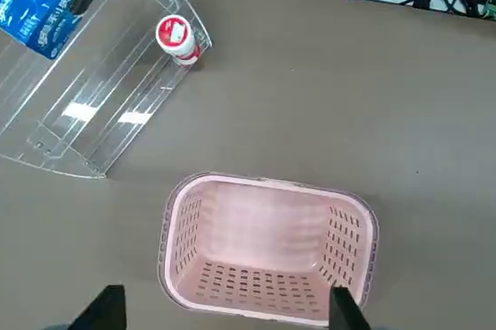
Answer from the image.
Moving forward 0.14 m along where it's aimed, does the hand stay short of the blue packet? yep
Would you say the blue packet is left or right of the gripper? Answer in a sentence. For alignment with the blue packet, the direction of travel is left.
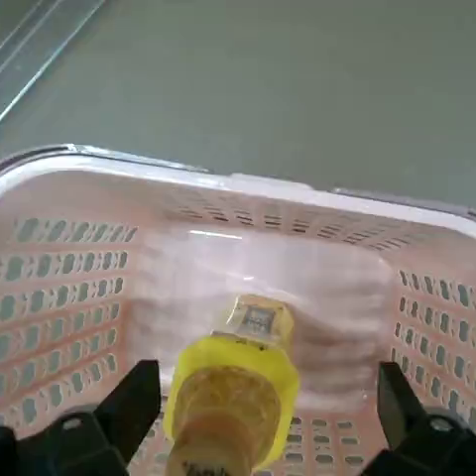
Would you say the yellow drink at 232,398 is left or right of the gripper? Answer in a sentence. For alignment with the yellow drink at 232,398, the direction of travel is left.
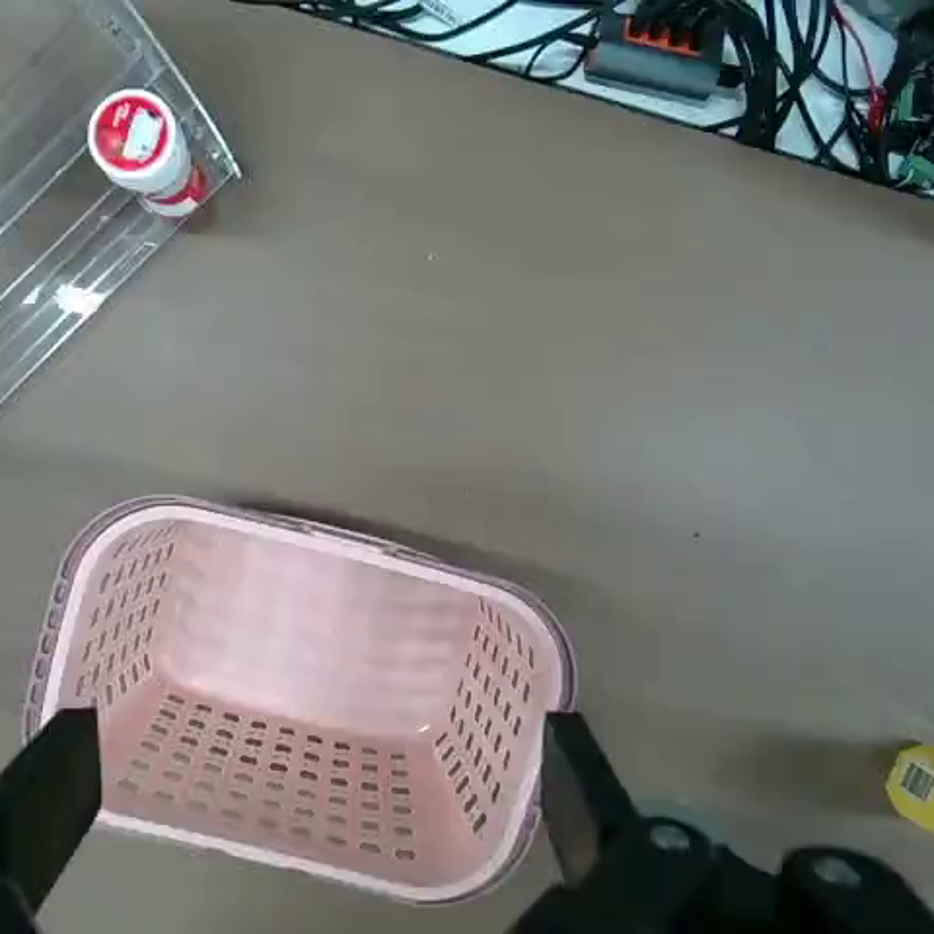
Would you say the small red-and-white bottle at 141,146 is left or right of the gripper? Answer in a sentence. For alignment with the small red-and-white bottle at 141,146, the direction of travel is left.
